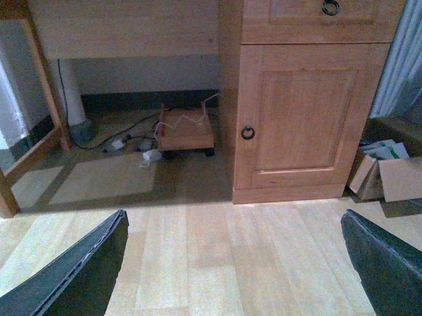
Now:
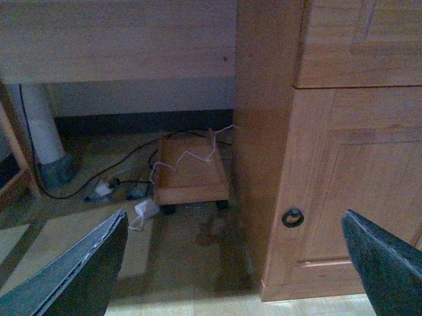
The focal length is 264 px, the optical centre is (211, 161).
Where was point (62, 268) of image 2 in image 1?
on the gripper
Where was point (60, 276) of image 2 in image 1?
on the gripper
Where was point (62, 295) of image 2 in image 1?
on the gripper
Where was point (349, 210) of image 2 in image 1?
on the gripper
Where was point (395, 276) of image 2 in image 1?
on the gripper
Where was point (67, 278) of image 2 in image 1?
on the gripper
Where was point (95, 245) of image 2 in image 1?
on the gripper
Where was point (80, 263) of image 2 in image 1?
on the gripper
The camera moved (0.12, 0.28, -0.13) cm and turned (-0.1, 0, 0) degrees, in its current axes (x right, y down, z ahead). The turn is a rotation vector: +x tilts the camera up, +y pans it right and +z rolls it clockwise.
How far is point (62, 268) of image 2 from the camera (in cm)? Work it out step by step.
Same point in image 1: it moves with the camera, so can't triangulate
Depth by eye ≈ 6.9 cm
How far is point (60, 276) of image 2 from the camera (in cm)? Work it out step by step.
Same point in image 1: it moves with the camera, so can't triangulate
Depth by eye ≈ 6.6 cm
